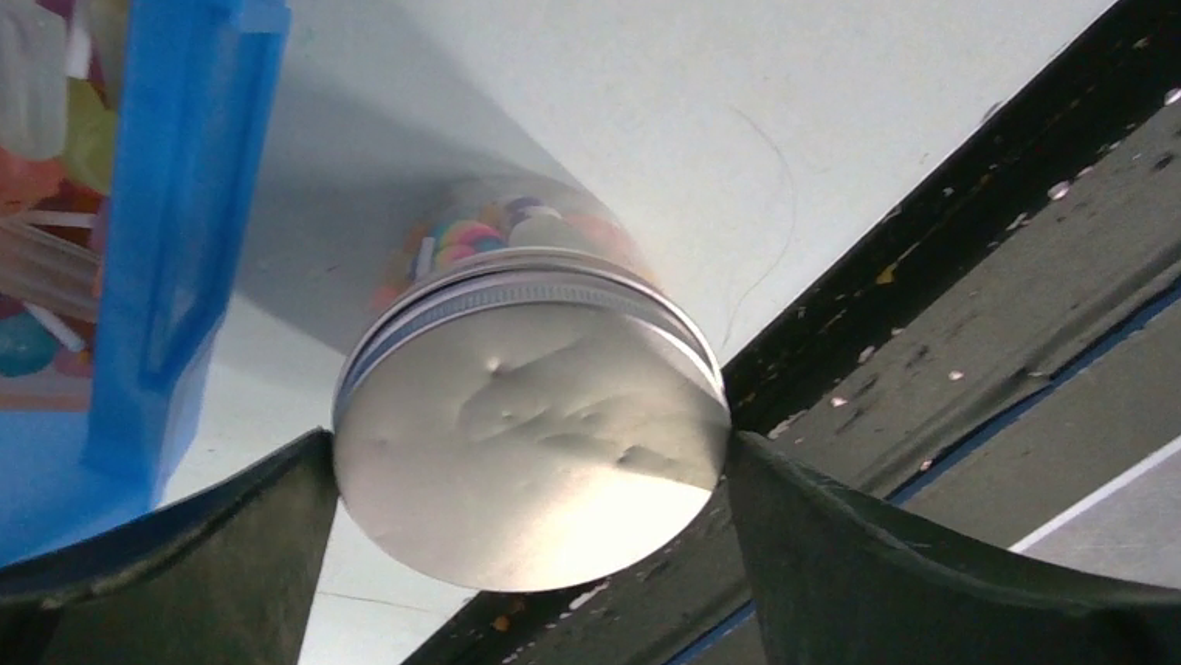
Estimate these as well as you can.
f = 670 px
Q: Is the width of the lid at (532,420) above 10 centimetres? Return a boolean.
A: False
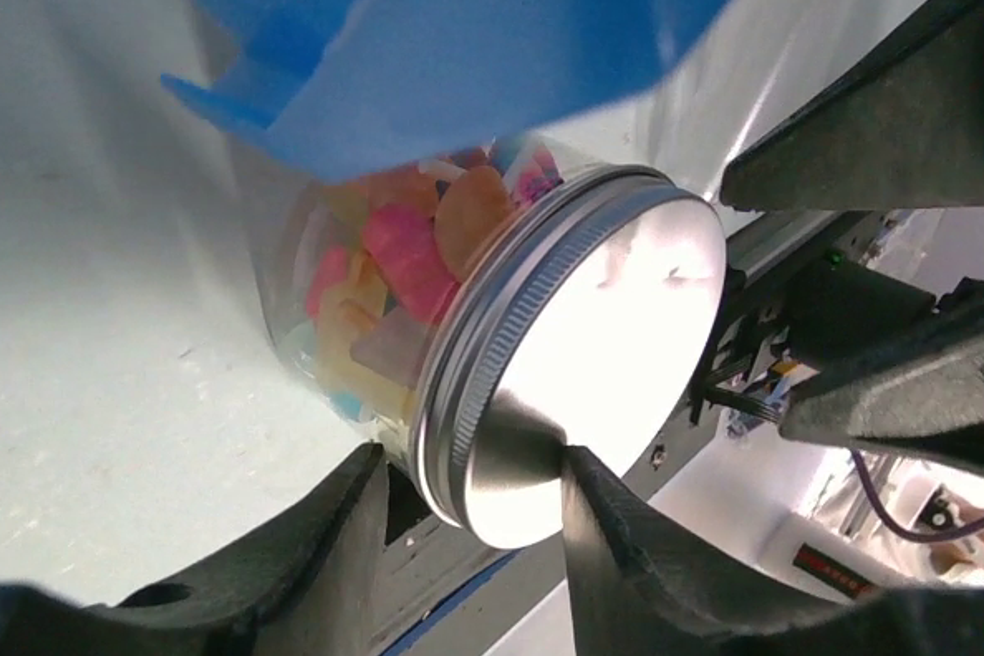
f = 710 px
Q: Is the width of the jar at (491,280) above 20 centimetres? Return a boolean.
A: False
